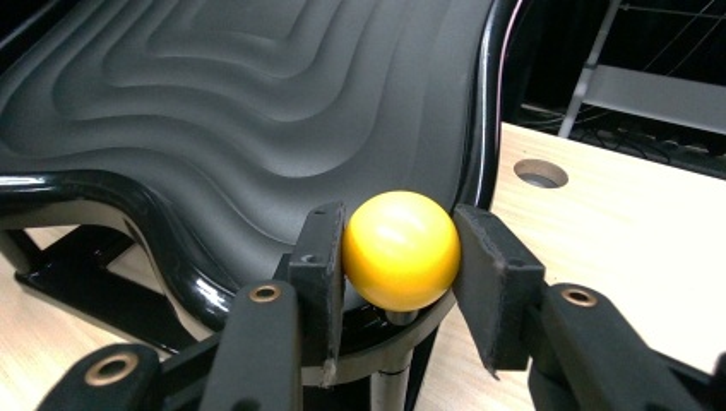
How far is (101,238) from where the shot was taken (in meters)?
0.270

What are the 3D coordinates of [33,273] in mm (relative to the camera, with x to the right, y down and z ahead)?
(-216, 44, 243)

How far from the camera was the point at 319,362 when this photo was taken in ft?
0.235

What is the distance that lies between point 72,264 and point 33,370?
71 millimetres

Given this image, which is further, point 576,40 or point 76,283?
point 576,40

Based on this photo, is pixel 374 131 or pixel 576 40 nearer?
pixel 374 131

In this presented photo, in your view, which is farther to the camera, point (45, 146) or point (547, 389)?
point (45, 146)

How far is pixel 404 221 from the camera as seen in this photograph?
0.270ft

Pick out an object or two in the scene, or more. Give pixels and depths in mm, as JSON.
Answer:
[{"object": "yellow ball", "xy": [399, 250], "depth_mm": 80}]

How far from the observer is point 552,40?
1.254 meters

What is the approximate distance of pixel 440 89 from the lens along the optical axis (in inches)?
6.25

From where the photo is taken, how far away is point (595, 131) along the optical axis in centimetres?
174.9

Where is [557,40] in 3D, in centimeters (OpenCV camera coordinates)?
(66.6, -56.6, 126.5)

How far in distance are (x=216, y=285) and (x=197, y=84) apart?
13.1 centimetres

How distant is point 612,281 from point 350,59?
0.758 ft

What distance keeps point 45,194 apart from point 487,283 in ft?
0.556

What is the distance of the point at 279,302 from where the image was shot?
6.2cm

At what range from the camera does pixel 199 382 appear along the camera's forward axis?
61 millimetres
